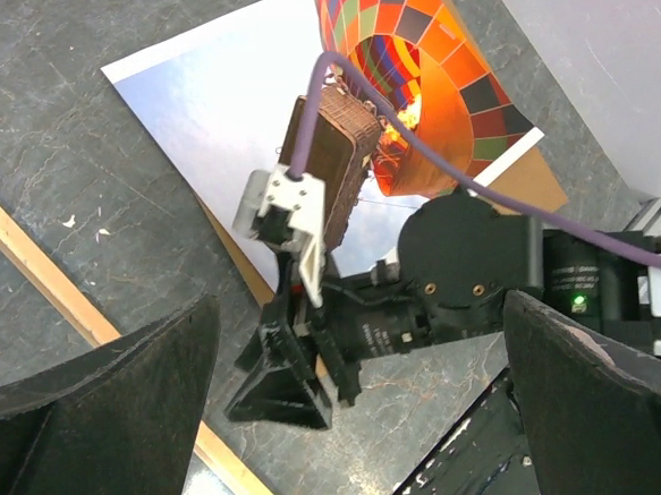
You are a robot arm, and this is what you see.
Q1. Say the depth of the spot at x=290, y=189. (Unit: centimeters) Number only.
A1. 26.9

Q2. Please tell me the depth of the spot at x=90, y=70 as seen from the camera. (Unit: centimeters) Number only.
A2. 43.2

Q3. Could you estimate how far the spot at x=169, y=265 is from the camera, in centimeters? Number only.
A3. 41.8

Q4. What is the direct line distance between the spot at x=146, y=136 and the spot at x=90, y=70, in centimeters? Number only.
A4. 7.2

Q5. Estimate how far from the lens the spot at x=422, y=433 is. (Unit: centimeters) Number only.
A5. 46.1

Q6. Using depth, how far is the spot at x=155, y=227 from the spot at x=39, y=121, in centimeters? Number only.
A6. 12.3

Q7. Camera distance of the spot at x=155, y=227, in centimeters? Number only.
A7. 42.2

